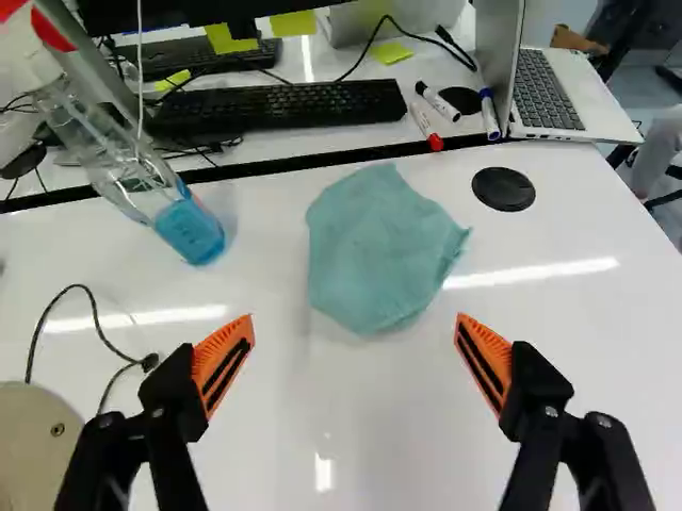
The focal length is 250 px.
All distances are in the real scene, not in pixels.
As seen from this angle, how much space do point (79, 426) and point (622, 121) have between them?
88.1 centimetres

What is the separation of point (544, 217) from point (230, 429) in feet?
1.538

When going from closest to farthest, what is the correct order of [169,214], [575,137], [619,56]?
[169,214] < [575,137] < [619,56]

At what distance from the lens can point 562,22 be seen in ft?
5.365

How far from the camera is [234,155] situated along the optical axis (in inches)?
17.09

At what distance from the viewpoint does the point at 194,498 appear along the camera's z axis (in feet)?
0.255

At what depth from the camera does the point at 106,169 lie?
211 millimetres

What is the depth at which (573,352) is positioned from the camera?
0.273 metres

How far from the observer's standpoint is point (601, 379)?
25.9cm

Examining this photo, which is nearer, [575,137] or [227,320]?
[227,320]

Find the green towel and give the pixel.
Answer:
(378, 250)

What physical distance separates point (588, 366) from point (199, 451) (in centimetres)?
40.8

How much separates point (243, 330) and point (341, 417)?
0.153 meters

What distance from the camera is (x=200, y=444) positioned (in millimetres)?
248

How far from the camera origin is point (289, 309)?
310 millimetres

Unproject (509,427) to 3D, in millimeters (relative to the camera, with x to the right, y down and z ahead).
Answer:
(74, 75, 117)

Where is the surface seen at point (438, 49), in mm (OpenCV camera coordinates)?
(202, -494, 571)

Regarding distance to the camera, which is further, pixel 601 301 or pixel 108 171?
pixel 601 301
